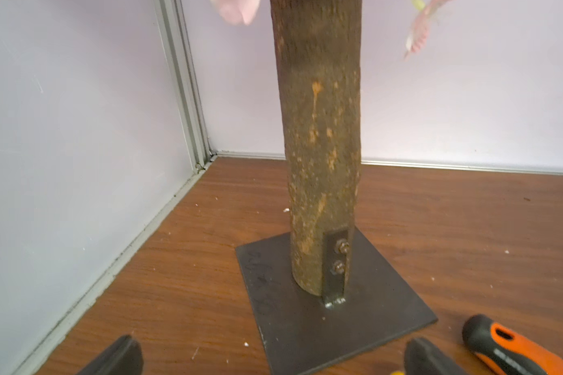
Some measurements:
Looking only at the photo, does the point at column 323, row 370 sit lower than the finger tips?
Yes.
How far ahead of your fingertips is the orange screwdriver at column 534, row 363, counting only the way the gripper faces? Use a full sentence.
For the fingertips to be even with the orange screwdriver at column 534, row 363, the arm must advance 4.5 cm.
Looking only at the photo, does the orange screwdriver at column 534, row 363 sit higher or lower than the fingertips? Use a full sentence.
The orange screwdriver at column 534, row 363 is lower in the photo.
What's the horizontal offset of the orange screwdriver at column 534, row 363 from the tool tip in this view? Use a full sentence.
The sideways correction needed to align the end effector with the orange screwdriver at column 534, row 363 is 17.1 cm right.
